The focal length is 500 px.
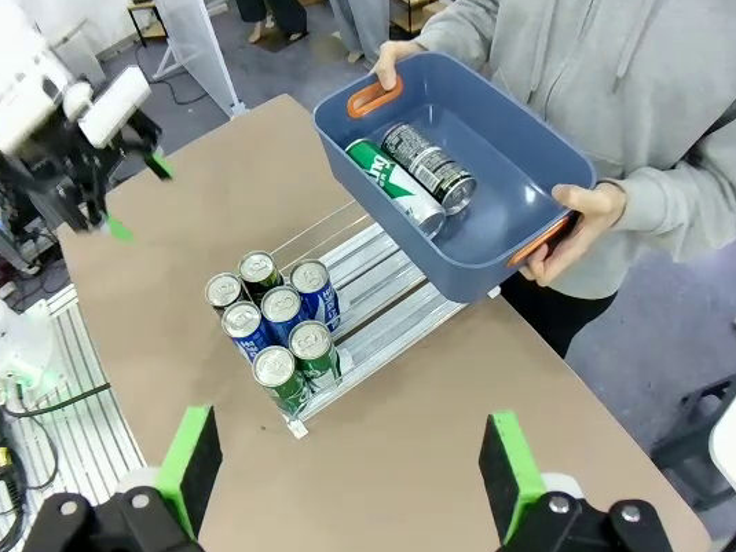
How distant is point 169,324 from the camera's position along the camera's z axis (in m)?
0.776

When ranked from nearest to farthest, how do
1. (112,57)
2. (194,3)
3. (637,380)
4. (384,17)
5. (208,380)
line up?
(208,380) < (637,380) < (194,3) < (384,17) < (112,57)

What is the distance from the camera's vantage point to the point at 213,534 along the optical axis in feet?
1.964

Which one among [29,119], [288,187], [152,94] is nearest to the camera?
[29,119]

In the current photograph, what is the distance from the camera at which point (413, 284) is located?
2.546 ft

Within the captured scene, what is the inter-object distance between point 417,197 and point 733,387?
1255 millimetres

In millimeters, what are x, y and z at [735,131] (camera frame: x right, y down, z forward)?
(388, -152, 403)

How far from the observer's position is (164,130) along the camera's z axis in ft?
7.710

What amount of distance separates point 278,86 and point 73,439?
6.911 ft

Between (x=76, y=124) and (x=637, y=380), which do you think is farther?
(x=637, y=380)

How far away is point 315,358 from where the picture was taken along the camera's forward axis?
1.905 ft

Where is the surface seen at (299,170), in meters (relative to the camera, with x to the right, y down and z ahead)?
(-0.131, -0.204, 0.932)

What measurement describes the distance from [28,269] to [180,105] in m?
1.188

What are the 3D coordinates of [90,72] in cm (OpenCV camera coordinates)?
(-169.6, -127.1, 253.7)

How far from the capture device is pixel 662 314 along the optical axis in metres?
1.656

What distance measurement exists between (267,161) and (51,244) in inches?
60.91

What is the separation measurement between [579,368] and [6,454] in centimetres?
167.7

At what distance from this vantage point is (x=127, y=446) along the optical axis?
0.797 metres

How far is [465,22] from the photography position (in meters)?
0.622

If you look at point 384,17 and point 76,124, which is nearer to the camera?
point 76,124

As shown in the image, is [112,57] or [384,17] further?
[112,57]

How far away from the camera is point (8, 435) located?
2.643ft

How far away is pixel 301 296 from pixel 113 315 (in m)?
0.395
